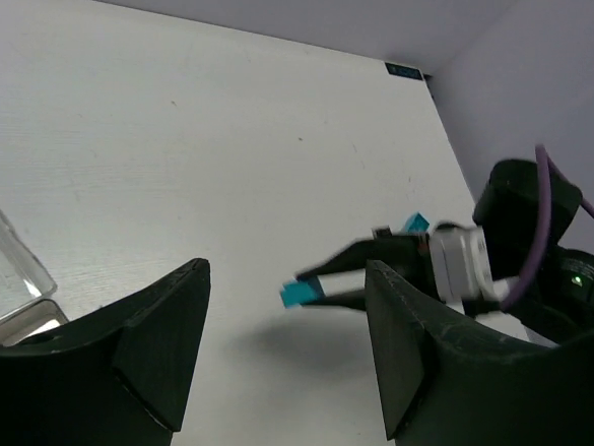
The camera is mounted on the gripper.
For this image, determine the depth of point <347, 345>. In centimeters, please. 55.9
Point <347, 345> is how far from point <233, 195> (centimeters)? 26.6
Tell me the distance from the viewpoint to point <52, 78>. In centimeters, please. 50.6
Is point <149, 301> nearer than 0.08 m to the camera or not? no
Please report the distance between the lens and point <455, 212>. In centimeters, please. 78.0
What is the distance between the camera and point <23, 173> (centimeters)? 45.0
